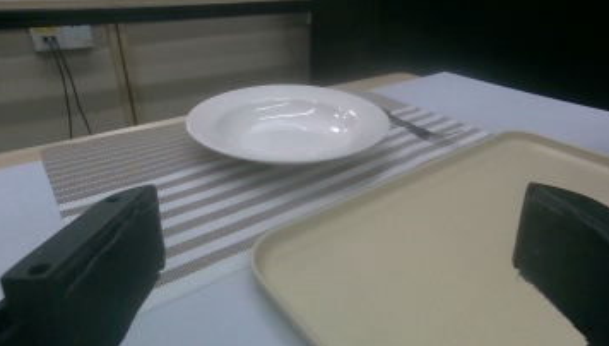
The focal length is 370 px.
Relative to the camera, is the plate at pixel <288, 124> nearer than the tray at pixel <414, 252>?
no

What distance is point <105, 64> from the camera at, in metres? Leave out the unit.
1.339

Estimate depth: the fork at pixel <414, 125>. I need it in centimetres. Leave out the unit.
47.5

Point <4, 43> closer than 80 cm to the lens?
no

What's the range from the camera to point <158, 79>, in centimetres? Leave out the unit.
148.5

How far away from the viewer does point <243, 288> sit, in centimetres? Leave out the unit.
23.2

